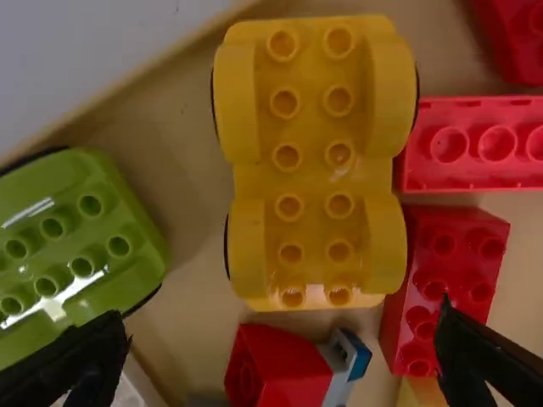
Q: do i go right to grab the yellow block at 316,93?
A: Yes
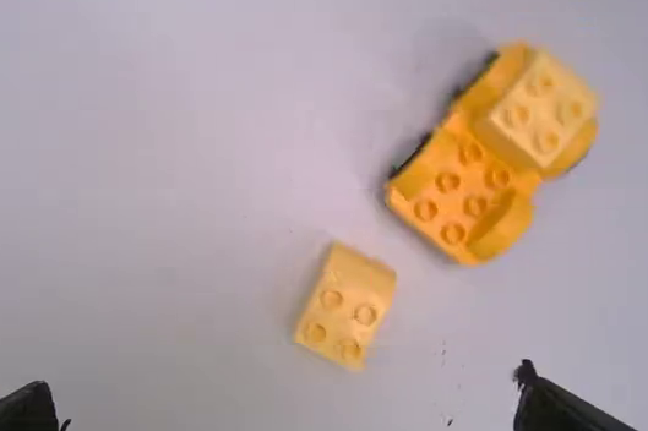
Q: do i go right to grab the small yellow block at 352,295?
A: Yes
